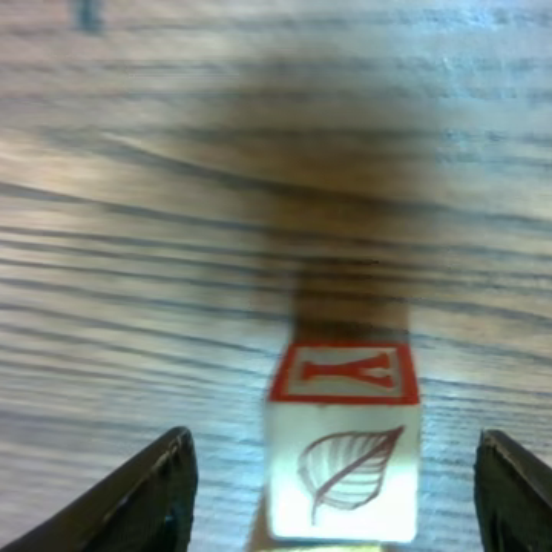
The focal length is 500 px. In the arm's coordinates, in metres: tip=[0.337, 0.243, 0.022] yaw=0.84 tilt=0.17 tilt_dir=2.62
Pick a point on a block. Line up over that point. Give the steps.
Block: at (342, 405)
Going straight down, the gripper lands at: (331, 456)
Error right in the image ≈ 0.002 m
Error up in the image ≈ 0.011 m
Image right, in the arm's axes = (cos(yaw), sin(yaw)) = (cos(0.84), sin(0.84)) = (0.667, 0.745)
Image up, in the arm's axes = (-sin(yaw), cos(yaw)) = (-0.745, 0.667)
Move = error right × image right + error up × image up = 0.002 × (0.667, 0.745) + 0.011 × (-0.745, 0.667) = (-0.007, 0.009) m
New position = tip + move = (0.337, 0.243) + (-0.007, 0.009) = (0.330, 0.252) m
Distance to move = √((-0.007)² + 0.009²) = 0.011 m
Lined up before moving (within 0.02 m)? 0.011 < 0.02, so yes
